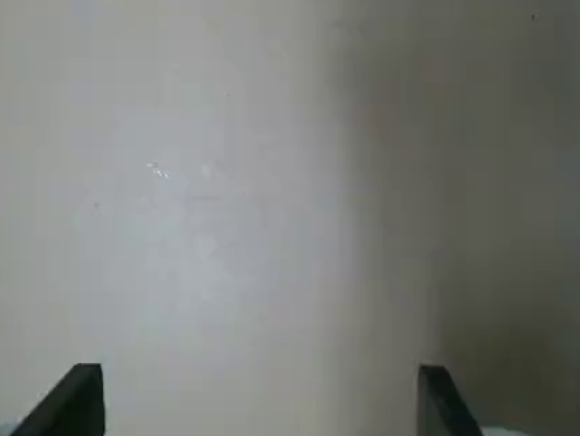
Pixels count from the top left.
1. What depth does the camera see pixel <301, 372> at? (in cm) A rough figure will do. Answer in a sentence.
That's 59 centimeters.
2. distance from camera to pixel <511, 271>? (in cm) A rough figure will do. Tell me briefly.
57 centimeters.
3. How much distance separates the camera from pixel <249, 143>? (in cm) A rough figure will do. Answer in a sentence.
The camera is 53 centimeters from pixel <249, 143>.
